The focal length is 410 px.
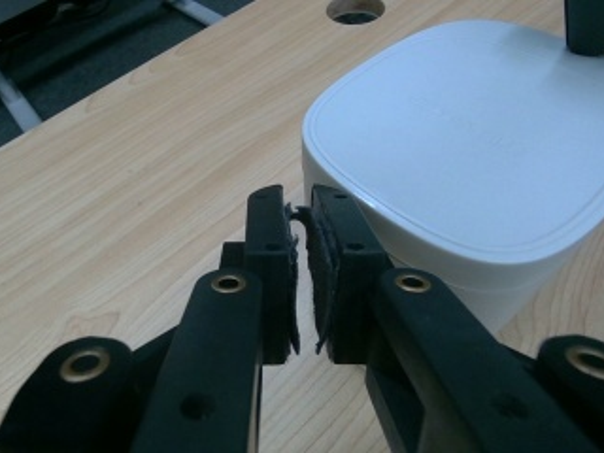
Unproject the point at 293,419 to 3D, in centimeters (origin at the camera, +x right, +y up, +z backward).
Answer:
(-0.4, -8.4, -17.7)

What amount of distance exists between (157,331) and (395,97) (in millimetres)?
158

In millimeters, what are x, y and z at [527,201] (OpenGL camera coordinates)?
(50, 6, -95)

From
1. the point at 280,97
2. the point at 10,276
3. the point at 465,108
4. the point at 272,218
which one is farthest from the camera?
the point at 280,97

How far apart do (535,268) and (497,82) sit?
0.185ft

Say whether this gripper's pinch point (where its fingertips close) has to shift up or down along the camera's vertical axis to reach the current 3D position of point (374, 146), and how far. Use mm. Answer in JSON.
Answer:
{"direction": "up", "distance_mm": 23}

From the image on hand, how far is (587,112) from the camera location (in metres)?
0.11

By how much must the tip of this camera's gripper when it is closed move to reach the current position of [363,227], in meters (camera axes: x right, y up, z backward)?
(0.012, 0.002, 0.026)

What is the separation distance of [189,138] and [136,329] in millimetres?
138

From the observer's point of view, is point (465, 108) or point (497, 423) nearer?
point (497, 423)

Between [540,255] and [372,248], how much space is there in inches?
1.45

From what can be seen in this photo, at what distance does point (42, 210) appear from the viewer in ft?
0.82

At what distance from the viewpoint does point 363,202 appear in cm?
9.1

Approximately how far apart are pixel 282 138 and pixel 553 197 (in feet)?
0.66

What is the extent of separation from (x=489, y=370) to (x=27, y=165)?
0.32 metres

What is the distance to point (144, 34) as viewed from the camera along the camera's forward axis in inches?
61.30

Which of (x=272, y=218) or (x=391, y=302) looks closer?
(x=391, y=302)

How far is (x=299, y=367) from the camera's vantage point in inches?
7.47

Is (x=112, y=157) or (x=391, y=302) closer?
(x=391, y=302)

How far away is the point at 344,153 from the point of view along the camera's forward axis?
10.3cm

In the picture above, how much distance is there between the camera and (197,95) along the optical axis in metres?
0.31

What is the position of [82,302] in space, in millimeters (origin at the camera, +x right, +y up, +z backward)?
(-119, -42, -213)

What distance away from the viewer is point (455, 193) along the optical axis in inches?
3.86

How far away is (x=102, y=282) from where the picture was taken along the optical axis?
0.720 feet

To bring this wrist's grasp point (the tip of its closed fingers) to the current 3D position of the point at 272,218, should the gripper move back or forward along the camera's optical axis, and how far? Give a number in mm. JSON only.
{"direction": "back", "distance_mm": 21}

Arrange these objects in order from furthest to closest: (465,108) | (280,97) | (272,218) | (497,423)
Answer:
(280,97) → (465,108) → (272,218) → (497,423)

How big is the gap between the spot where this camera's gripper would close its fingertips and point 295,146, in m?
0.17
